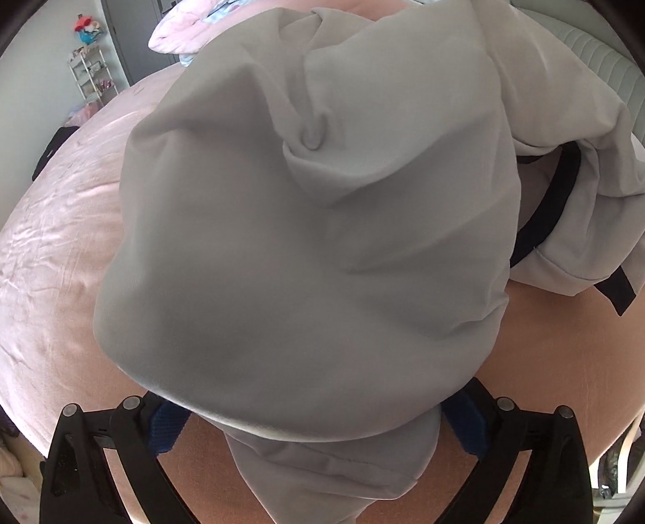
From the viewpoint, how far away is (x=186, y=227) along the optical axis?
0.064m

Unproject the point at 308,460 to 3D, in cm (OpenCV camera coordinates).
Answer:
(-0.5, 7.9, 7.9)

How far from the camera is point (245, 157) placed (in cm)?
7.3

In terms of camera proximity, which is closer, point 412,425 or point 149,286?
point 149,286

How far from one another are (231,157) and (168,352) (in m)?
0.061

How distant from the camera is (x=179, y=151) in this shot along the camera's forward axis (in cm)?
6.7

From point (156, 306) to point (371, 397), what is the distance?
0.221ft

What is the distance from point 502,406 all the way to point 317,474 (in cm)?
7.8

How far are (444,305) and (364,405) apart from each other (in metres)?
0.040

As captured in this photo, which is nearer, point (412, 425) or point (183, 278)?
point (183, 278)

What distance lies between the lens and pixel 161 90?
435 mm

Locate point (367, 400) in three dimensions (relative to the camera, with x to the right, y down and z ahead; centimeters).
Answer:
(1.4, 4.1, 6.7)

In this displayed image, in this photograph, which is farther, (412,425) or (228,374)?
(412,425)

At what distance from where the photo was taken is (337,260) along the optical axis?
0.247 ft

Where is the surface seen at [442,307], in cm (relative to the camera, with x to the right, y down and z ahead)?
(3.8, 1.4, 7.4)

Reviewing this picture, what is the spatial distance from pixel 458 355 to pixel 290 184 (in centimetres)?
7.9

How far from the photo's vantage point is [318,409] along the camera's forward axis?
0.211 ft

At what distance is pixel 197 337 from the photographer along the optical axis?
0.061 metres

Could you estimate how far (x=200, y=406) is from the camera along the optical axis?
0.195 ft

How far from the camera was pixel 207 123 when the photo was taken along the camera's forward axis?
0.227 ft

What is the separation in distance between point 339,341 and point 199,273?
0.142 ft
